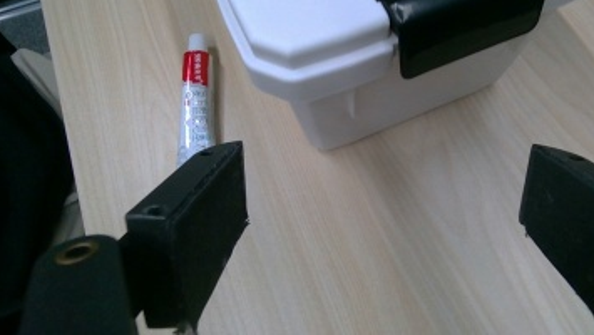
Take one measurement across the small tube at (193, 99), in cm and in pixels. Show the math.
True size ≈ 2.1 cm
Opposite edges: (181, 99), (211, 99)
Apparent size = 211 - 181 = 30 px
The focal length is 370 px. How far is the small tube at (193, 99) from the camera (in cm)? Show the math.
Distance from the camera = focal length × true size / apparent size = 370 × 2.1 / 30 = 25.9 cm
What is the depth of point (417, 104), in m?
0.248
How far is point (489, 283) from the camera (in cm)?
23.6
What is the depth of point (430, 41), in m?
0.140
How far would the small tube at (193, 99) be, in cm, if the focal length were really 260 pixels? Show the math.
Distance from the camera = focal length × true size / apparent size = 260 × 2.1 / 30 = 18.2 cm
